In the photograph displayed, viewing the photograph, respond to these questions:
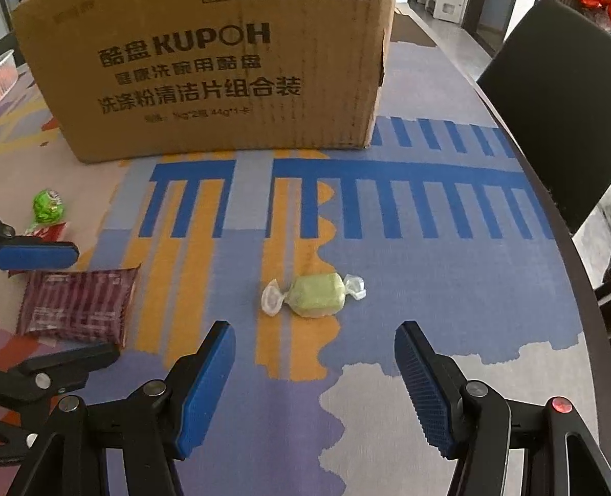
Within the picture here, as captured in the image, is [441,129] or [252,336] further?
[441,129]

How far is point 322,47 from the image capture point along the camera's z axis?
0.451ft

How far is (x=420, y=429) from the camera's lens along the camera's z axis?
11.8 cm

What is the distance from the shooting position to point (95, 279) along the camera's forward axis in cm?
14.9

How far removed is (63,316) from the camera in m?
0.136

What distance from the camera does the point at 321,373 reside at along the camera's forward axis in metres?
0.134

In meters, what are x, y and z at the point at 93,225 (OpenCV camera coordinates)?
(-0.143, -0.014, 0.178)

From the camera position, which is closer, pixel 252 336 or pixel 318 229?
pixel 252 336

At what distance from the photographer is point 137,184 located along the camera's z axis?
0.195 meters

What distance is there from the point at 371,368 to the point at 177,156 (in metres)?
0.187

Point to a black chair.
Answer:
(577, 93)

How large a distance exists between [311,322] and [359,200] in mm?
80

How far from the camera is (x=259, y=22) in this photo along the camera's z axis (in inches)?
4.89

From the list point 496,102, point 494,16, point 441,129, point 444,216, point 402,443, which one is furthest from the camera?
point 494,16

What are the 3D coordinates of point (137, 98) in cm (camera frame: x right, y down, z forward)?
(-10.5, -9.2, 16.0)

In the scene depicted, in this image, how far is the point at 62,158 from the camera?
218 millimetres

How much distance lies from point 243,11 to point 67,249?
15.7 centimetres

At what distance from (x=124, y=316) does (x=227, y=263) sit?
6.3 cm
